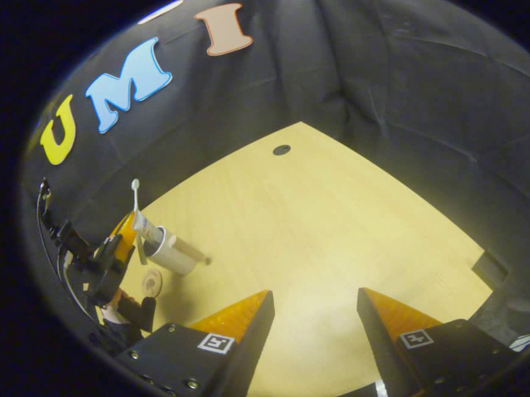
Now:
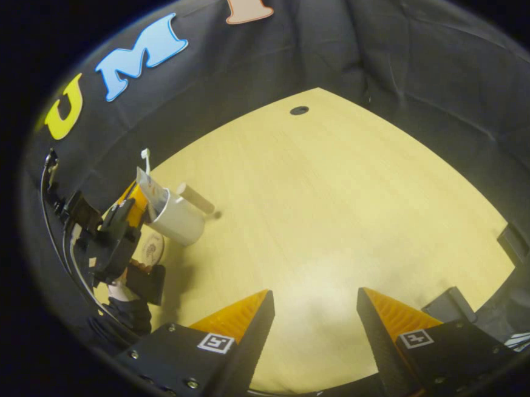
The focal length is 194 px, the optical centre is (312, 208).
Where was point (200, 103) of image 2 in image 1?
[188, 141]
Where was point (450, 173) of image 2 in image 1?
[427, 205]
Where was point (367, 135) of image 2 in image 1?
[345, 173]
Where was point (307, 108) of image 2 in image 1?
[289, 147]
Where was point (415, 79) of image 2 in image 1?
[393, 106]
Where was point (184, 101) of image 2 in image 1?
[173, 139]
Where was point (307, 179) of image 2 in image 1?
[288, 223]
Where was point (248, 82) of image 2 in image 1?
[232, 119]
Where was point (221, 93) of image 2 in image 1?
[208, 131]
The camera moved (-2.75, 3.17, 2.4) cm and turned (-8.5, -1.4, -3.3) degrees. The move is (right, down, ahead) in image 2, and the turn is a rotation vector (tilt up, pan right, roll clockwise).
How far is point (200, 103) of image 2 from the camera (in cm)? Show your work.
Same point in image 1: (188, 141)
Lens distortion: too large to triangulate
Depth ≈ 47.2 cm
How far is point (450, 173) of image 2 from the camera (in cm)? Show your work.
Same point in image 1: (427, 205)
Lens distortion: too large to triangulate
Depth ≈ 27.9 cm
